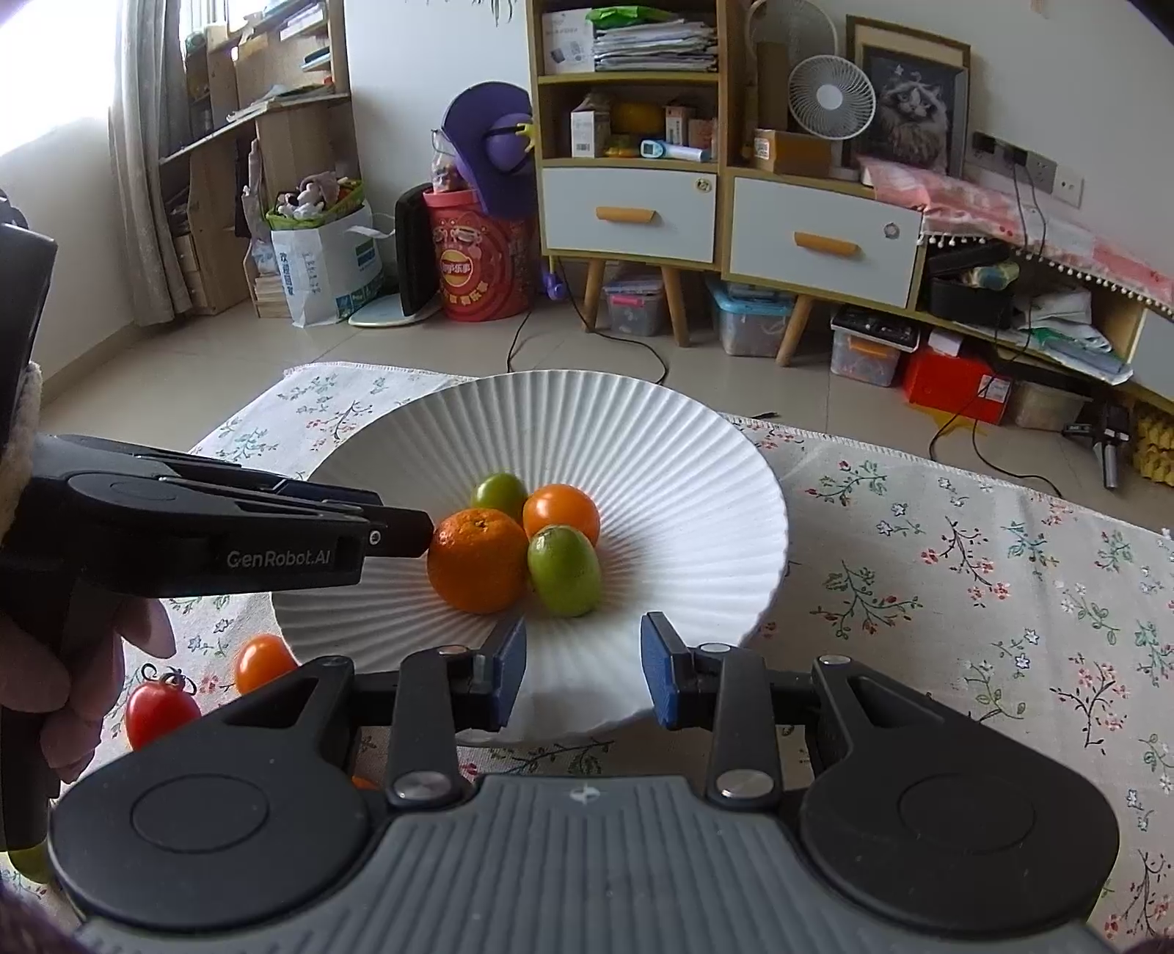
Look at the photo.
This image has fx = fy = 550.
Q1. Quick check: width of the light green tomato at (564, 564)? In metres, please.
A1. 0.025 metres

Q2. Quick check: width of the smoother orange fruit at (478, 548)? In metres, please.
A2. 0.037 metres

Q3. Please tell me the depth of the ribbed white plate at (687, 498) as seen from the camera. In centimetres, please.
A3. 23.3 centimetres

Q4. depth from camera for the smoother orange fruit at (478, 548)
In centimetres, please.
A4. 19.7 centimetres

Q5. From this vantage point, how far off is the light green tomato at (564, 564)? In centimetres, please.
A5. 19.5 centimetres

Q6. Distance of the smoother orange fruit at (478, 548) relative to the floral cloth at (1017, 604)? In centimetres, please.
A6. 25.4 centimetres

